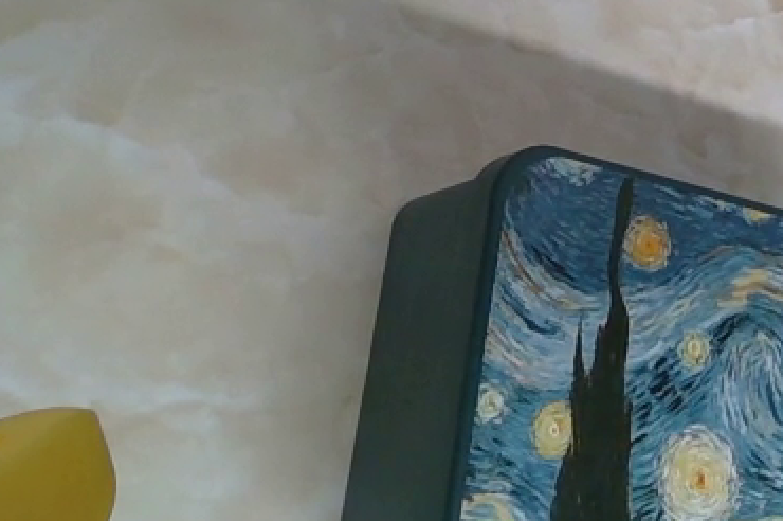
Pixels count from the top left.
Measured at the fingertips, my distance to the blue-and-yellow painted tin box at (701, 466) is 11.2 cm.
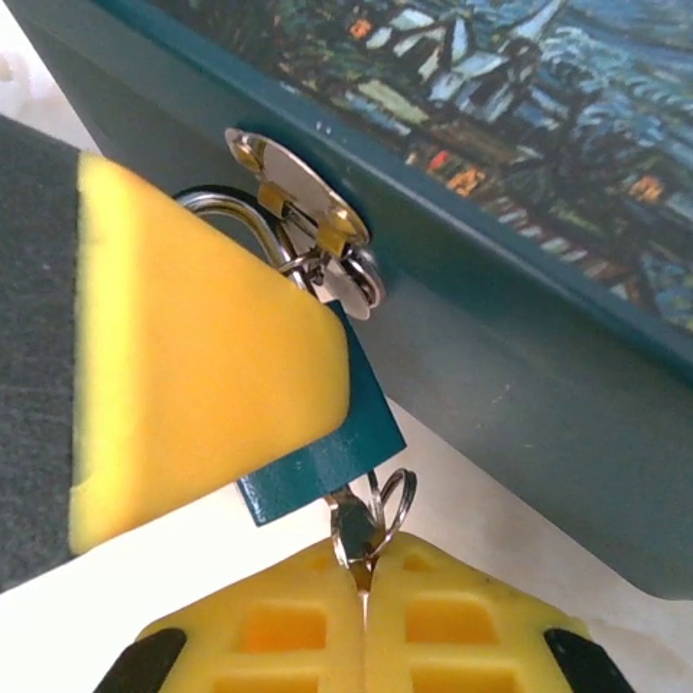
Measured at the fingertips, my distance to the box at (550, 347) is 4.9 cm.
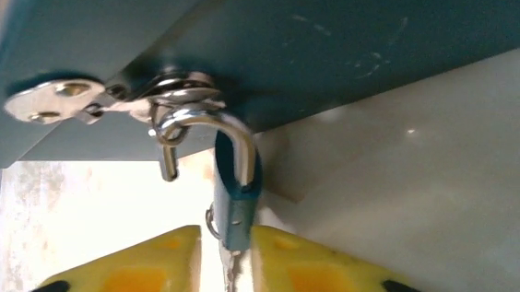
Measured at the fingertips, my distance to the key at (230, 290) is 3.2 cm.
